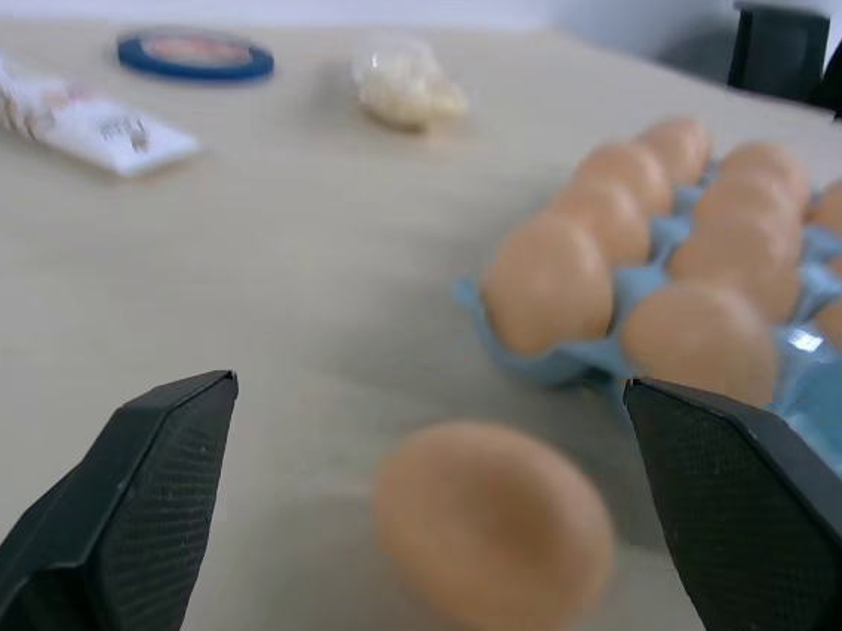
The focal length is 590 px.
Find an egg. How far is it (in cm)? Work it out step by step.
Location: (495, 528)
Endpoints: (407, 438), (579, 610)
Size in the image = sqrt((579 - 407)^2 + (610 - 438)^2) = 243 px
Real size: about 4.5 cm
Depth = focal length * real size / size in the image = 590 * 4.5 / 243 = 10.9 cm
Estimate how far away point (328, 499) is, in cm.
14.0
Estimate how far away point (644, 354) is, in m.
0.149
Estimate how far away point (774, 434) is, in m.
0.070
